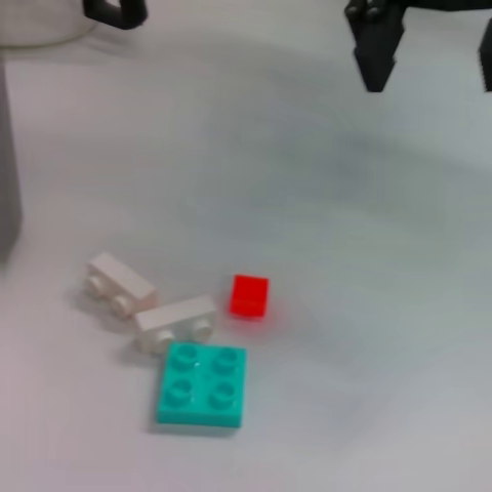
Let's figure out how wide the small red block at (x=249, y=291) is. ~0.015 meters
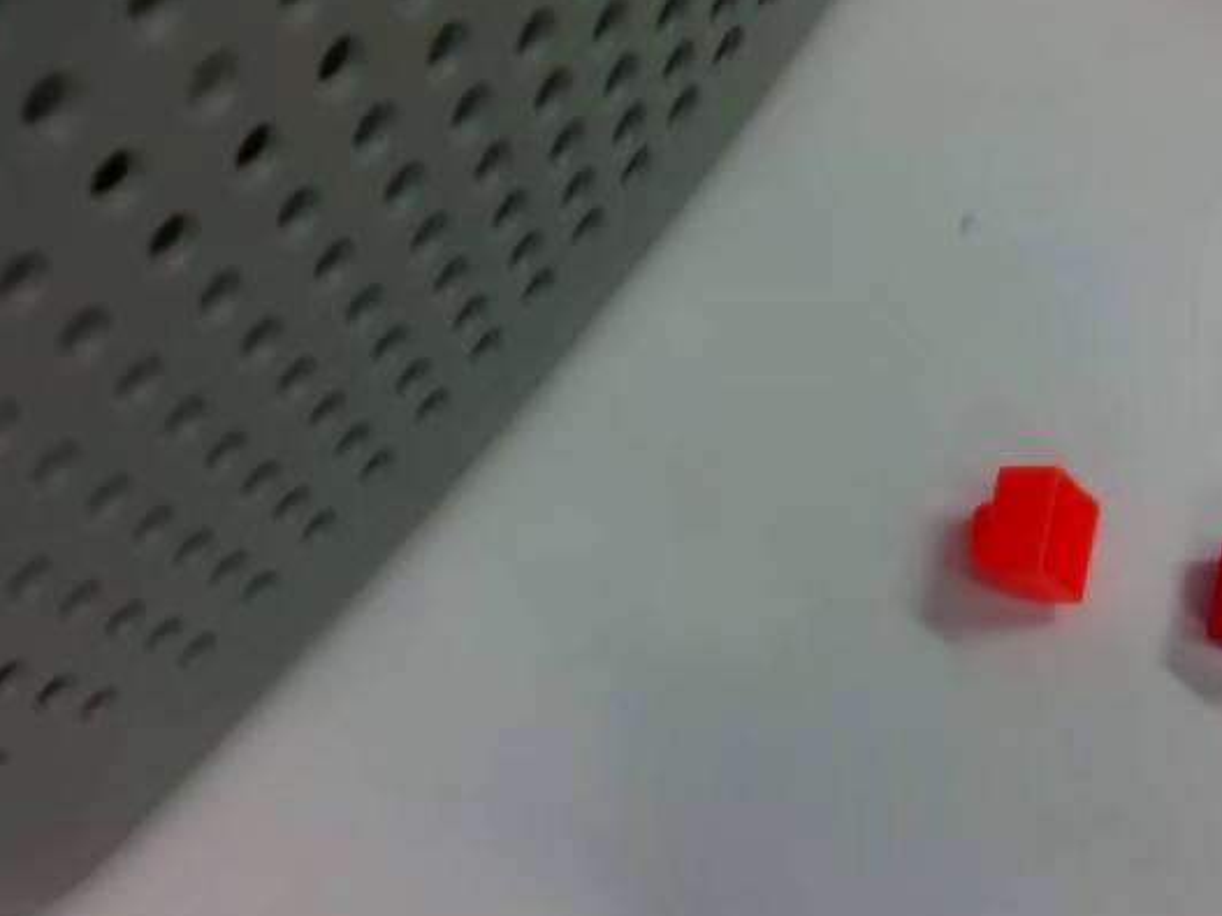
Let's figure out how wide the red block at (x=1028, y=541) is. ~0.017 meters
